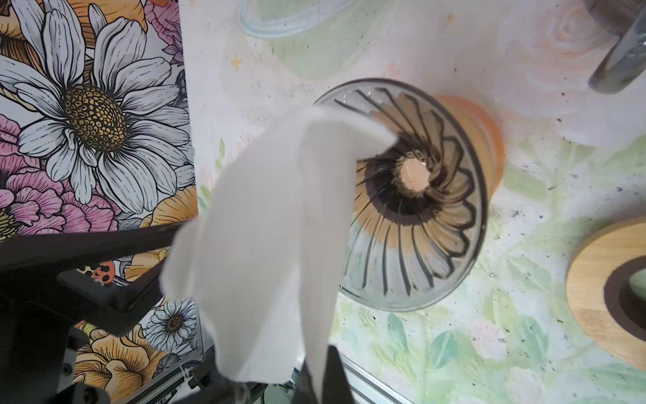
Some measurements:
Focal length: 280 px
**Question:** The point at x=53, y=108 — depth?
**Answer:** It's roughly 43 centimeters from the lens.

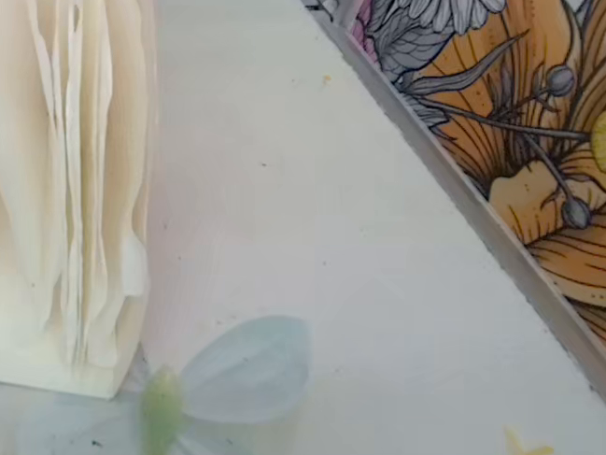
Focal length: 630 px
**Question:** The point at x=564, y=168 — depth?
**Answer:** It's roughly 40 centimeters from the lens.

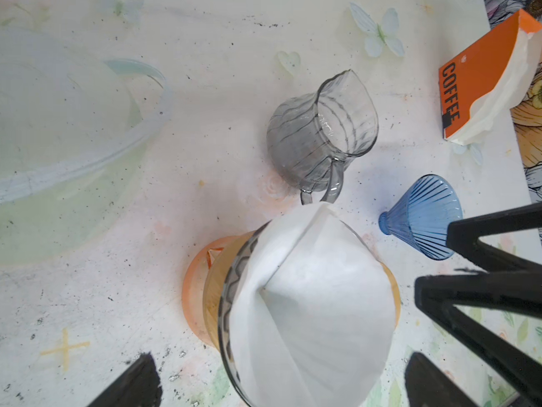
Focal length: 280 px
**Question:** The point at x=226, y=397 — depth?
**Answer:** It's roughly 28 centimeters from the lens.

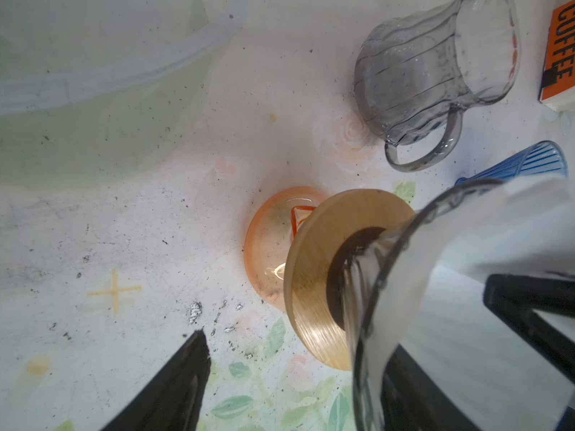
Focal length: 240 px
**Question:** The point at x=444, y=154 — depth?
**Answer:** It's roughly 18 centimeters from the lens.

